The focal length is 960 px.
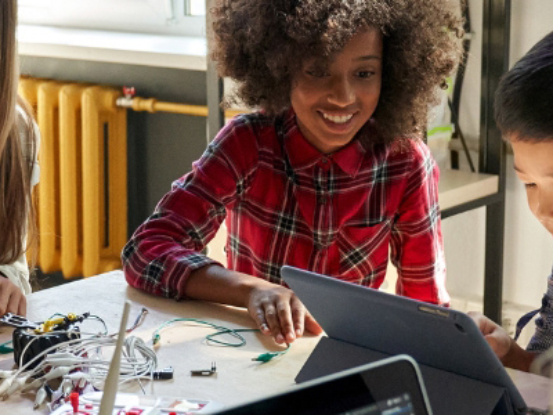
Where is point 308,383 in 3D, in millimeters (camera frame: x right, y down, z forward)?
(22, 120, 653)

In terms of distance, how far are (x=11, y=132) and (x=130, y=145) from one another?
4.18 ft

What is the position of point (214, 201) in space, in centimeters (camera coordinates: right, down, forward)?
(-10, -1, 156)

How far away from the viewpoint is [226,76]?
5.78 feet

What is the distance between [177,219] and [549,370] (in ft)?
2.06

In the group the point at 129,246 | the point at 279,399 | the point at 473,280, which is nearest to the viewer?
the point at 279,399

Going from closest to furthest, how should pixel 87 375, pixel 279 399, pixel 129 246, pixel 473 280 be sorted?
pixel 279 399
pixel 87 375
pixel 129 246
pixel 473 280

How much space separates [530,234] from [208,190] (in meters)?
1.13

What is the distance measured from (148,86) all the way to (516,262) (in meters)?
1.14

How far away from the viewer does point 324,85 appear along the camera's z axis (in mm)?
1551

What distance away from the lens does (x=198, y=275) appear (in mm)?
1380

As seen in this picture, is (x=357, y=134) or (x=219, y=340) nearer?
(x=219, y=340)

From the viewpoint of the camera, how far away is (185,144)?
9.06ft

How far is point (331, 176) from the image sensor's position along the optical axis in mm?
1606

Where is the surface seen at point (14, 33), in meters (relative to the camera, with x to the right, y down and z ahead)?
(-0.44, -0.29, 1.59)

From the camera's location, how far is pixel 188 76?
2685 mm

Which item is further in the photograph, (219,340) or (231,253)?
(231,253)

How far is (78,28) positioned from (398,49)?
1.67 meters

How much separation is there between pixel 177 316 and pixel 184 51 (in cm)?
136

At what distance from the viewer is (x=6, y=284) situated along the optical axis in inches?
53.6

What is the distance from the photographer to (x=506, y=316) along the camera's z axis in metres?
2.48

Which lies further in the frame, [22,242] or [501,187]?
[501,187]

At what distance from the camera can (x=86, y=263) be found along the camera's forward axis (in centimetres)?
281
